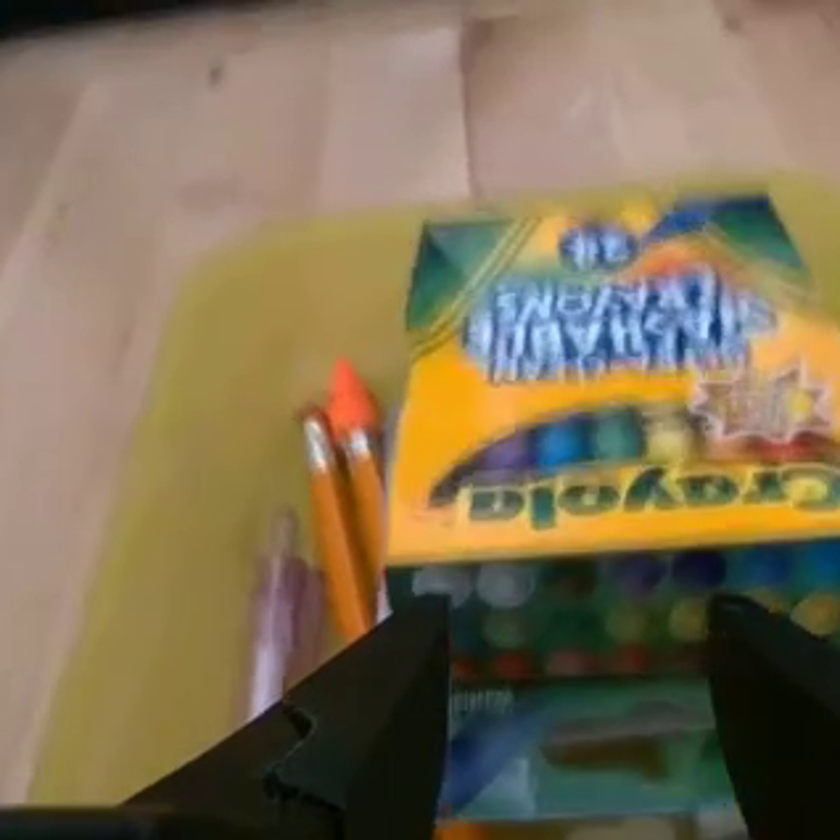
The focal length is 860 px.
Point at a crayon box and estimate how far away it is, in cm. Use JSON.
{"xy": [659, 458], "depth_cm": 11.7}
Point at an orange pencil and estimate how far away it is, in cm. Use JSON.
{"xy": [336, 537], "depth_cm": 15.7}
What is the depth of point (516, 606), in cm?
11.4
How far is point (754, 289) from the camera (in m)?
0.138
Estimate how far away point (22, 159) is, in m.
0.272
